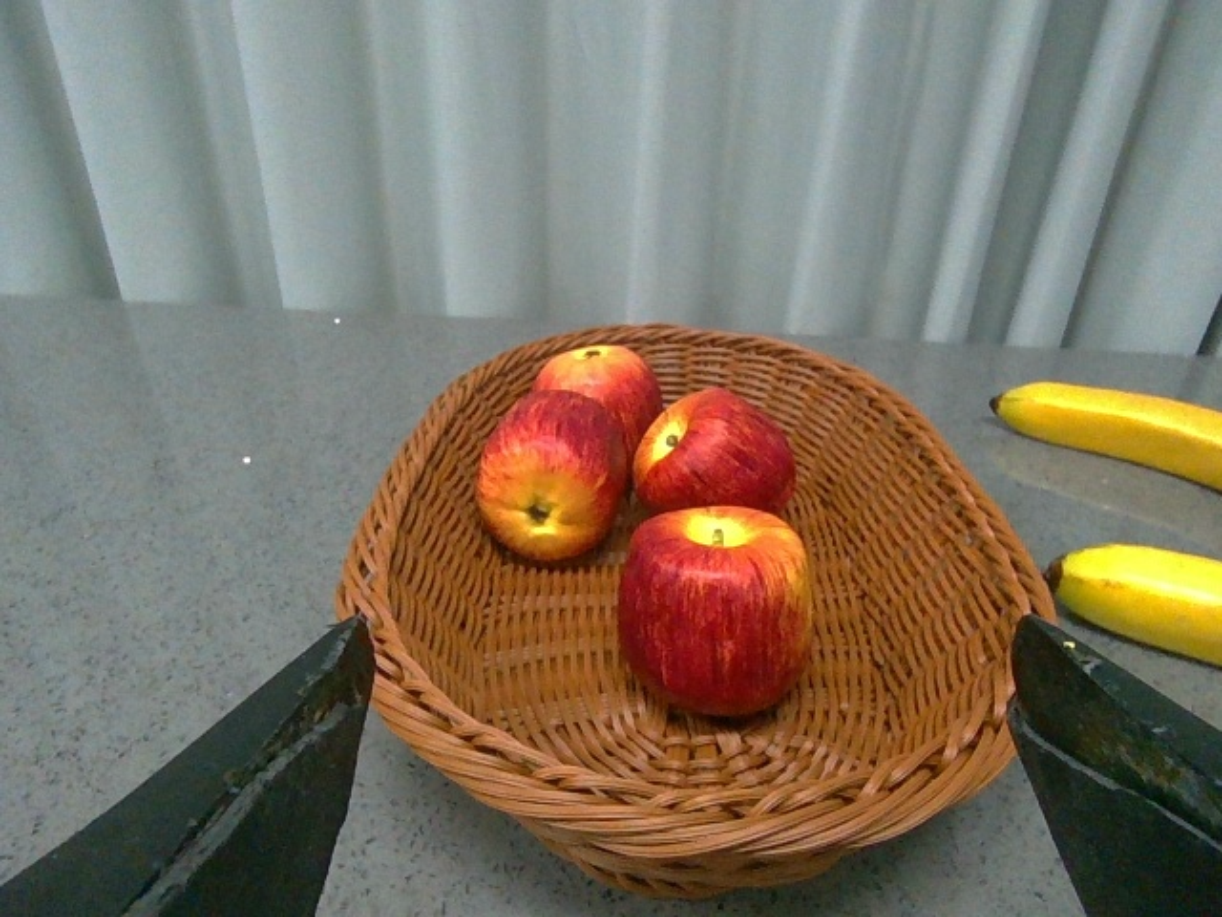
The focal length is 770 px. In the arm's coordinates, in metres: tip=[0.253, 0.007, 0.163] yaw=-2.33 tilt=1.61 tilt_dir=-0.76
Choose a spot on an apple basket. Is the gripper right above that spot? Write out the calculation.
Apple basket: at (917, 575)
Going straight down, the gripper lands: below the image
Gap right in the image ≈ 0.119 m
Gap up in the image ≈ 0.169 m
Image right, in the arm's axes = (cos(yaw), sin(yaw)) = (cos(-2.33), sin(-2.33)) = (-0.688, -0.725)
Image up, in the arm's axes = (-sin(yaw), cos(yaw)) = (0.725, -0.688)
Move = gap right × image right + gap up × image up = 0.119 × (-0.688, -0.725) + 0.169 × (0.725, -0.688) = (0.041, -0.203) m
Target = tip + move = (0.253, 0.007) + (0.041, -0.203) = (0.294, -0.196) m
Length of the move = √(0.041² + (-0.203)²) = 0.207 m
Lined up (within 0.02 m)? 0.207 ≥ 0.02, so no
